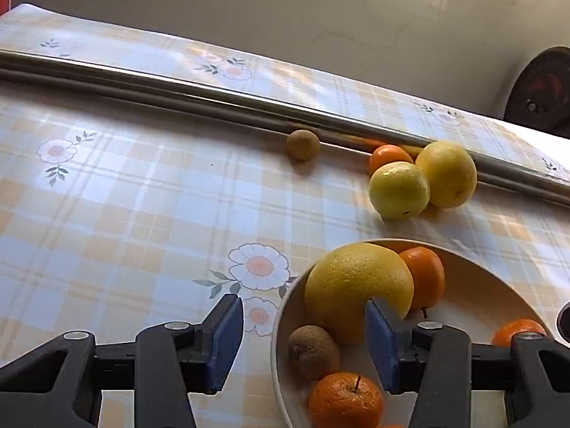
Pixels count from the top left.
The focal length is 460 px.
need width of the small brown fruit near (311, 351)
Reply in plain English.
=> My estimate is 24 millimeters.
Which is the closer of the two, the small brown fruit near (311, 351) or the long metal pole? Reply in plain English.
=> Should be the small brown fruit.
